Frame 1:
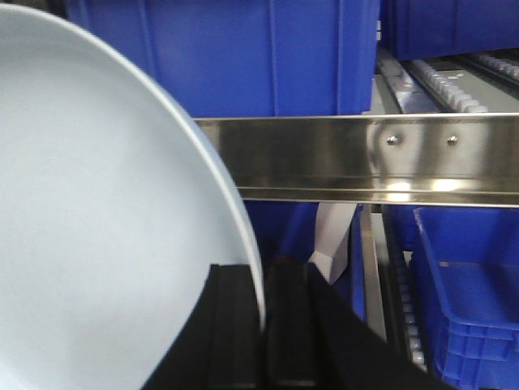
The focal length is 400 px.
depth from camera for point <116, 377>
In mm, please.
It's about 149 millimetres away.
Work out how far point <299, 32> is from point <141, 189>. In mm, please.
Roughly 314 millimetres.
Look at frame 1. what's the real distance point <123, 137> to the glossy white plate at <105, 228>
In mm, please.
36 millimetres or so.
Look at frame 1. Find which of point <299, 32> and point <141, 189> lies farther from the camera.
My answer is point <299, 32>.
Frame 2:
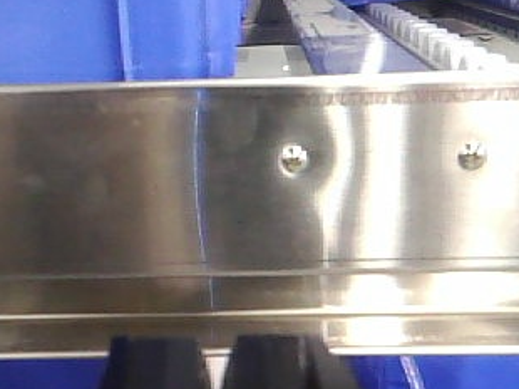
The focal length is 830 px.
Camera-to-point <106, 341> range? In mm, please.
About 291 millimetres from the camera.
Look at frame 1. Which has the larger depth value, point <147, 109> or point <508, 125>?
It's point <508, 125>.
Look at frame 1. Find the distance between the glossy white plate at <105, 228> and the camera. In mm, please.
It's 144 millimetres away.
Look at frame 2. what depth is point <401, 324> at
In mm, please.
About 295 millimetres.
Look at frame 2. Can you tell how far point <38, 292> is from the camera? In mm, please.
Roughly 288 millimetres from the viewpoint.
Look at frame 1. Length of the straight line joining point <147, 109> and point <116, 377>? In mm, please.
My estimate is 99 millimetres.
